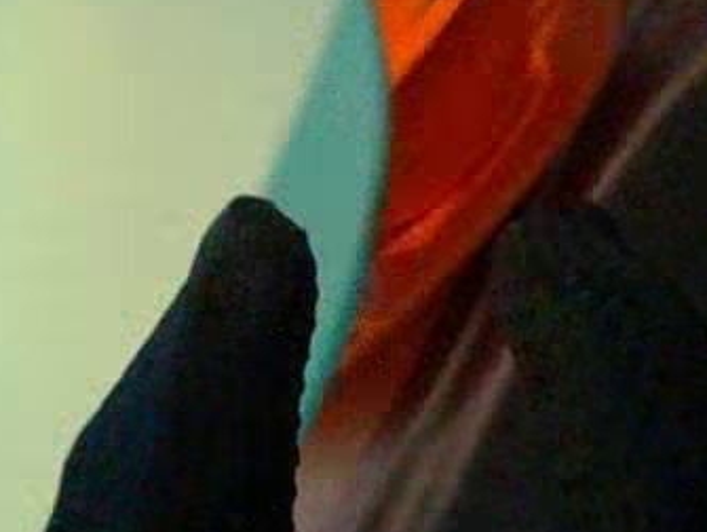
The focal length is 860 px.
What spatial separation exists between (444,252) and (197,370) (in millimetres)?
205

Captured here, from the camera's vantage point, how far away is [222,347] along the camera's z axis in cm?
7.6

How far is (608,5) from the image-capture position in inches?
11.78

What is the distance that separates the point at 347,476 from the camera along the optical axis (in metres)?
0.23

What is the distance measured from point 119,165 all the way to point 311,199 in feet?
0.14

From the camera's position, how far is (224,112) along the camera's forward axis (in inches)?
5.65

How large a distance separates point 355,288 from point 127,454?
5.6 cm

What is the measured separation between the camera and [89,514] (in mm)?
66

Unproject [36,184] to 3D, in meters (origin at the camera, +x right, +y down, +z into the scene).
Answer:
(-0.058, -0.015, 0.154)

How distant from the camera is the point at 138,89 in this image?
15.1cm

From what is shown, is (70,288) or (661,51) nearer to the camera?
(70,288)

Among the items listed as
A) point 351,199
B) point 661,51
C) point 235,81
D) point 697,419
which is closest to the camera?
point 697,419

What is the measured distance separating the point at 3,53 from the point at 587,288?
0.13 m

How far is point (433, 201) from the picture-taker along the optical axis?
287mm

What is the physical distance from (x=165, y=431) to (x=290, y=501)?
0.01 meters

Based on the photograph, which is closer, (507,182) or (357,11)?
(357,11)

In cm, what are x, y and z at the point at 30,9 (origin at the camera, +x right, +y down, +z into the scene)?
(-6.5, -5.1, 16.3)

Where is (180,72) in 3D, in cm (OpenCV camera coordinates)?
(-3.1, -3.5, 14.9)

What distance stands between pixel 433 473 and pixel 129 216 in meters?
0.11

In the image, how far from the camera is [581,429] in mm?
75

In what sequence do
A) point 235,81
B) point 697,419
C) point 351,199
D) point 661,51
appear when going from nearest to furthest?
point 697,419 → point 351,199 → point 235,81 → point 661,51

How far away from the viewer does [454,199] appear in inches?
11.27

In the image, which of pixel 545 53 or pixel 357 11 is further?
pixel 545 53
